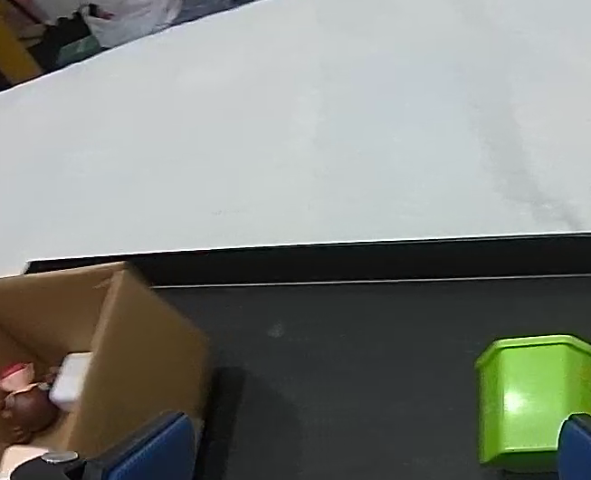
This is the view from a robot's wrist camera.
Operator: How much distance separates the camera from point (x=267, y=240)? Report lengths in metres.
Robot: 0.419 m
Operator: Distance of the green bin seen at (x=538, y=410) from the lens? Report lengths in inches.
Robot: 9.6 in
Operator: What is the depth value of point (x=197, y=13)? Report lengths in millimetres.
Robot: 1492 mm
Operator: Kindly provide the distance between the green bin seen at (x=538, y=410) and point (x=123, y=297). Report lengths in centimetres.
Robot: 18.9 cm
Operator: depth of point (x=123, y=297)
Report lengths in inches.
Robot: 12.0 in
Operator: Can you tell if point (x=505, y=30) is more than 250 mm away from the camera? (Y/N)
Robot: Y
